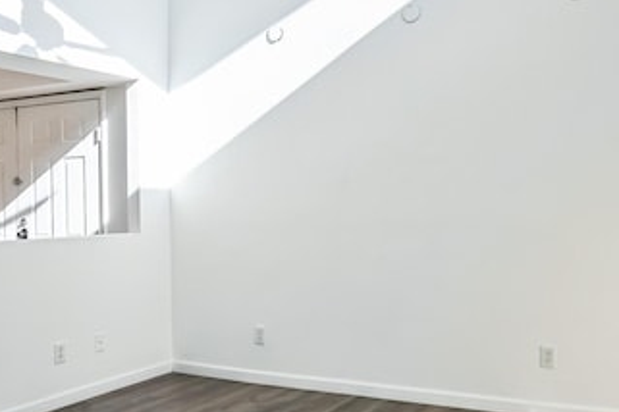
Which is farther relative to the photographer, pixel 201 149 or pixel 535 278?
pixel 201 149

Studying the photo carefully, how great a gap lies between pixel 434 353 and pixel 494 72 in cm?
162

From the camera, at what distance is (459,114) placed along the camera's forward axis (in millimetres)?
3669

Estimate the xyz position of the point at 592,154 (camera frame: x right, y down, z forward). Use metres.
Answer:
(1.46, -0.26, 3.32)

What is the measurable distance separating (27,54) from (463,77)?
2403 millimetres

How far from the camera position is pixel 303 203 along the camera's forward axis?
13.8 ft

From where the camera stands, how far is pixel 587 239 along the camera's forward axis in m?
3.34

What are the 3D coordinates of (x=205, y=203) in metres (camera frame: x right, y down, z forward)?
(-0.69, -0.02, 4.59)

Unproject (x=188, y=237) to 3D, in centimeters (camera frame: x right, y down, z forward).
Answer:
(-82, 22, 467)

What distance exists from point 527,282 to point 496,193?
51 cm

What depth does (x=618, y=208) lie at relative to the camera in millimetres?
3266

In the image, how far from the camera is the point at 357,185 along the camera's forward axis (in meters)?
4.00

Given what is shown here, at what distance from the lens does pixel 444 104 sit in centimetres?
371

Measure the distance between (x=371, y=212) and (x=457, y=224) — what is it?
0.54 metres

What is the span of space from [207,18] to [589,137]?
2.63 metres

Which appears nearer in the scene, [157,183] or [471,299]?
[471,299]

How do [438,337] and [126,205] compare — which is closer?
[438,337]

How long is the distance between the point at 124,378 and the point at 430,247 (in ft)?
7.05

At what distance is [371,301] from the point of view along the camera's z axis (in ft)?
13.0

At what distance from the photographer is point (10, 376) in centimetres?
373

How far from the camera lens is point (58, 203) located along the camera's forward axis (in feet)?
16.0
